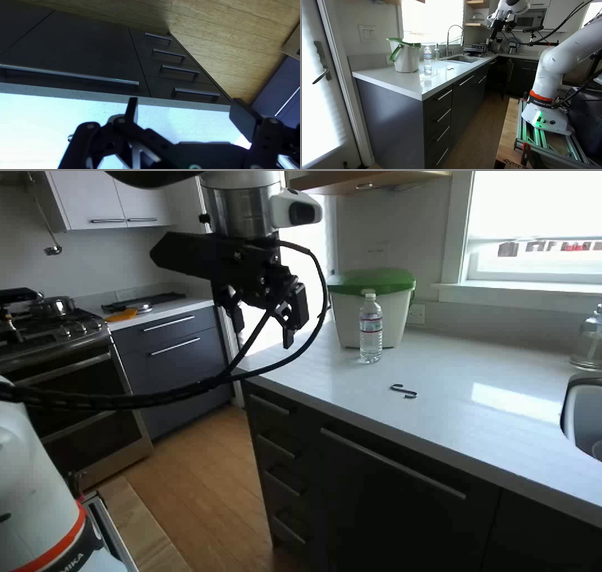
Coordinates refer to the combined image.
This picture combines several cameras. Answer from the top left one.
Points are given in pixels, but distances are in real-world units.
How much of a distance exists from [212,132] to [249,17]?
44.28 inches

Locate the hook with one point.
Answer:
(70, 138)

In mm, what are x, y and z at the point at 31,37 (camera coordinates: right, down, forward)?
(-418, -166, 603)

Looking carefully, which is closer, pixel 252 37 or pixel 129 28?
pixel 129 28

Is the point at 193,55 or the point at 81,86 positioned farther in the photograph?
the point at 193,55

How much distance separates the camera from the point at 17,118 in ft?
1.29

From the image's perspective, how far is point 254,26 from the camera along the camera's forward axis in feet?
4.40

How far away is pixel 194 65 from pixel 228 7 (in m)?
0.70

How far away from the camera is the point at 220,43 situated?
1376 millimetres

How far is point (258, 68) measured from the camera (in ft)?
5.23

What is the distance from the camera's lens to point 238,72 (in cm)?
157.8

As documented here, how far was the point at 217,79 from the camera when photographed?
1.59 metres

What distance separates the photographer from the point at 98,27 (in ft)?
3.02

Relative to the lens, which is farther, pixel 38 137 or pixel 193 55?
pixel 193 55

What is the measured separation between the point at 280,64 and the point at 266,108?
1.389 feet

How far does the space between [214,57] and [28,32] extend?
127.8 centimetres

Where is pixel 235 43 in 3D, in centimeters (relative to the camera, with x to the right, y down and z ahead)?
(68.2, -34.3, 139.8)

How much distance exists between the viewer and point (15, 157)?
47.4 cm
